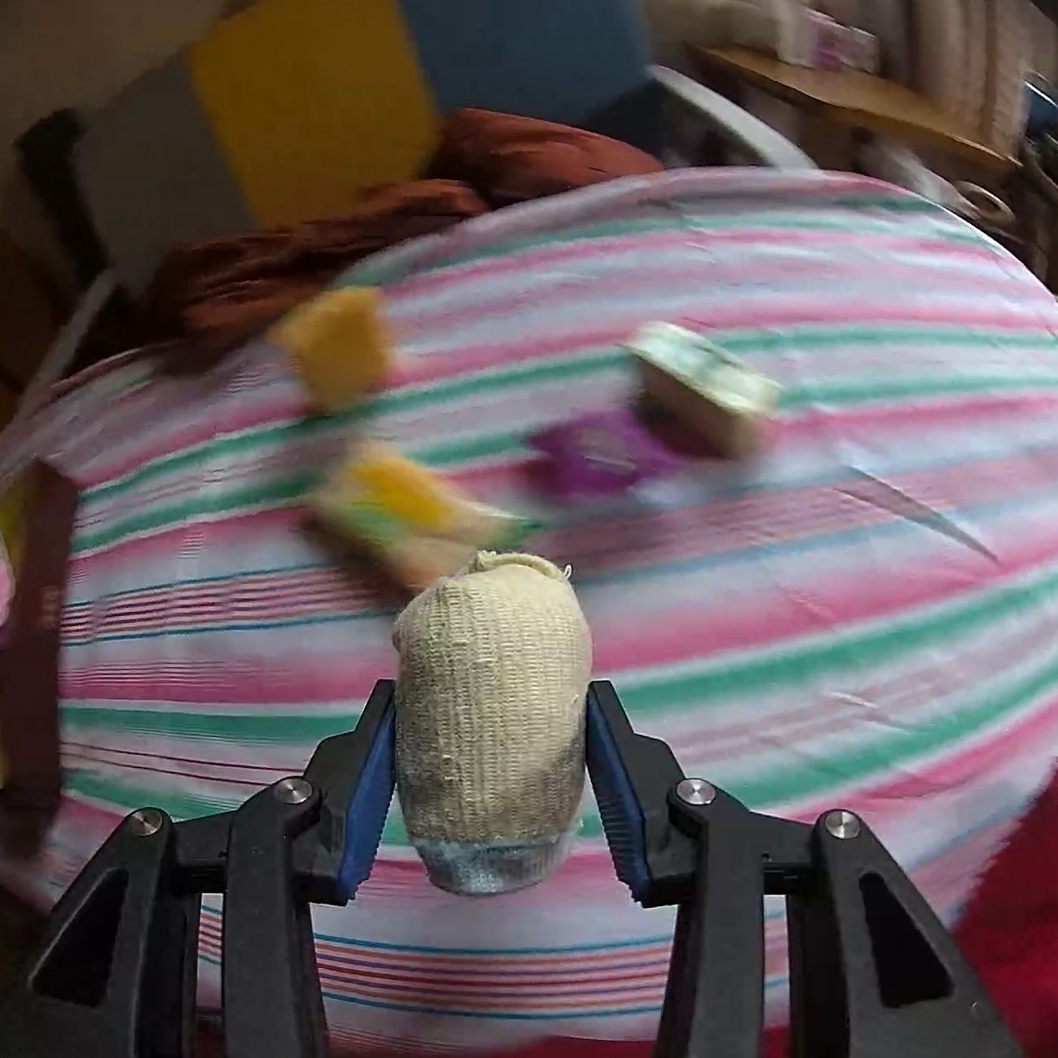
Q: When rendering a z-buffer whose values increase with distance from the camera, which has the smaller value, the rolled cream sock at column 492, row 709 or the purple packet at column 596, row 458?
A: the rolled cream sock
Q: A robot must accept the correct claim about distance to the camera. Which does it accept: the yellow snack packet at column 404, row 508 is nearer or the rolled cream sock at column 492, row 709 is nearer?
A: the rolled cream sock is nearer
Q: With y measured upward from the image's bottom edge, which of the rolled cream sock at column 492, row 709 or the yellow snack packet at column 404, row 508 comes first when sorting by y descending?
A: the yellow snack packet
